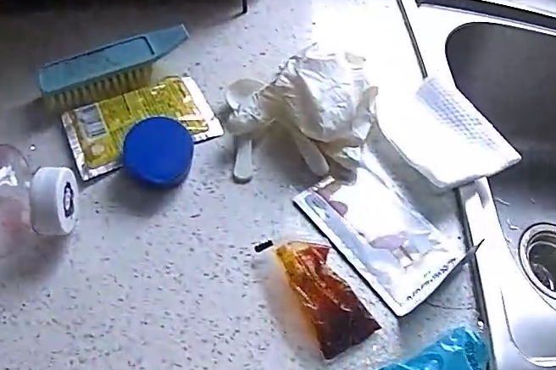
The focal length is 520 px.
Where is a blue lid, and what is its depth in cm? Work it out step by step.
Location: (158, 149)
Edges: (121, 147), (194, 157)
Span in the image = √((194 - 121)² + (157 - 147)²) = 74 px
Physical span ≈ 4.5 cm
Depth = focal length · physical span / span in the image = 520 · 4.5 / 74 = 31.6 cm
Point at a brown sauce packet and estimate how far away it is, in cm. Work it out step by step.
Location: (327, 299)
Edges: (288, 241), (354, 345)
Span in the image = √((354 - 288)² + (345 - 241)²) = 123 px
Physical span ≈ 6.7 cm
Depth = focal length · physical span / span in the image = 520 · 6.7 / 123 = 28.3 cm
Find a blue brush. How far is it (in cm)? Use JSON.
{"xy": [111, 63], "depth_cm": 33.9}
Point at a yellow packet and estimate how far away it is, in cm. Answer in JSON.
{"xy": [137, 114], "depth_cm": 33.7}
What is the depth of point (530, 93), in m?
0.530
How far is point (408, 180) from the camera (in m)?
0.332
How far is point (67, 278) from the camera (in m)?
0.279
